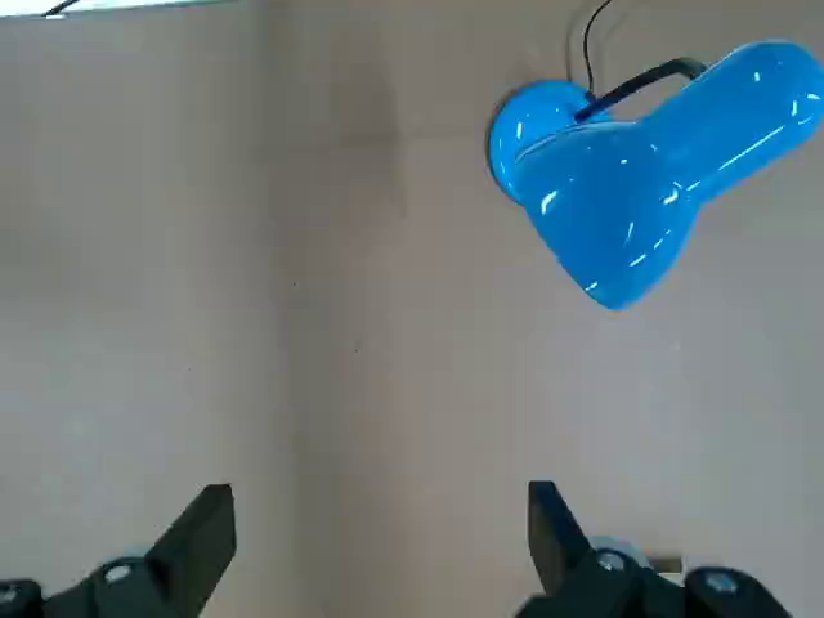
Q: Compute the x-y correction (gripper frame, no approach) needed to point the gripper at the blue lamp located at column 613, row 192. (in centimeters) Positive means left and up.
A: -10.6, 10.2
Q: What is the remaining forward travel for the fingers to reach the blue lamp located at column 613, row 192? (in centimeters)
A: 10.0
